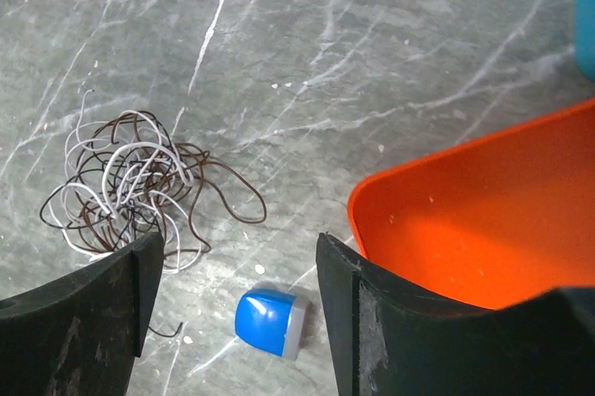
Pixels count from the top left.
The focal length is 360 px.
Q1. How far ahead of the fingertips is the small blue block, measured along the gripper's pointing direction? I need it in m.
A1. About 0.021 m

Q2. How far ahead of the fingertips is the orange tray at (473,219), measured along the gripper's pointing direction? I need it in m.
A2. About 0.061 m

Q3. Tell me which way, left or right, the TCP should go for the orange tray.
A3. Right

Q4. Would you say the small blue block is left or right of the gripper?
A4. Right

